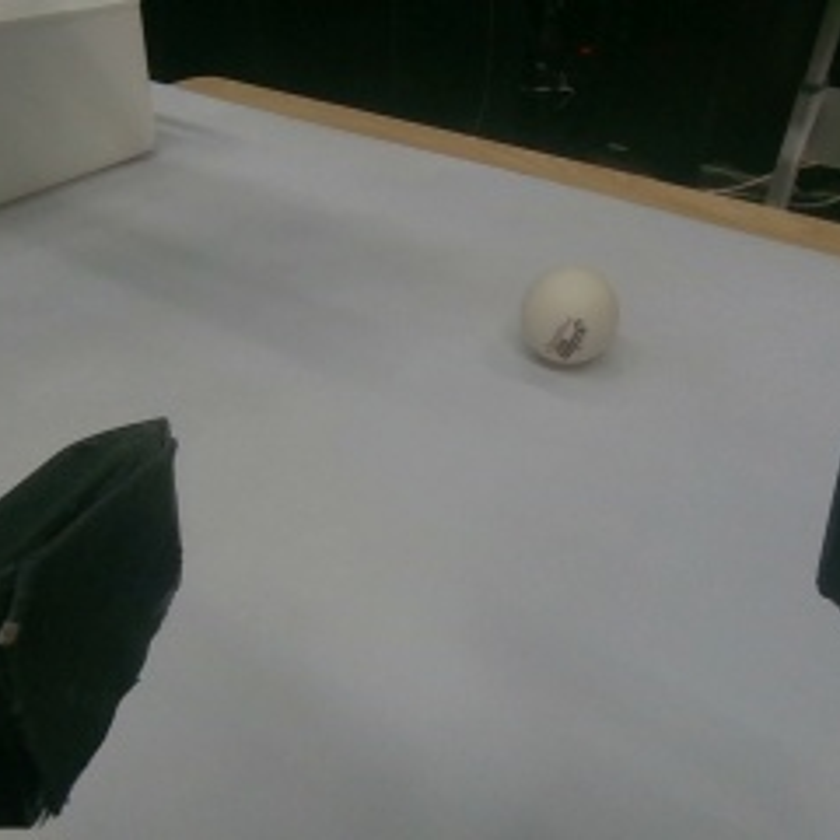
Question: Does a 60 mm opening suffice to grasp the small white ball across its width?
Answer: Yes.

